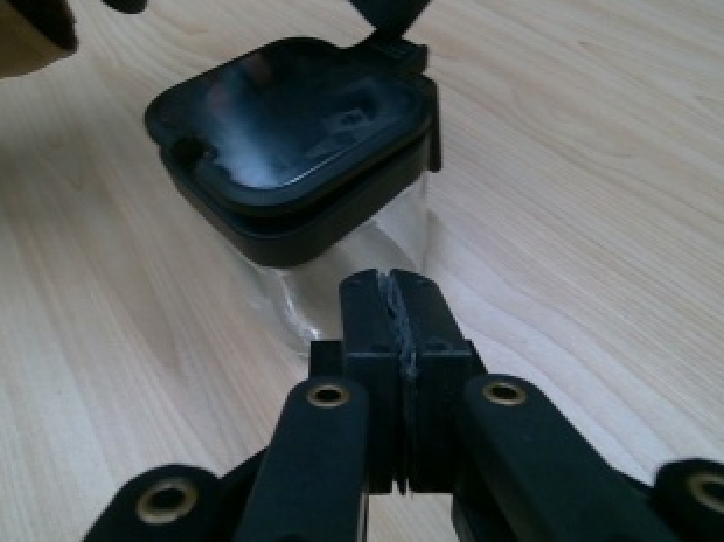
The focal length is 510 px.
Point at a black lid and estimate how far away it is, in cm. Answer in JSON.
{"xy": [295, 134], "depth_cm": 15.3}
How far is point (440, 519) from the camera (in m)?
0.169
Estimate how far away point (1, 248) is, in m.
0.271
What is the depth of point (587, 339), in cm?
19.9
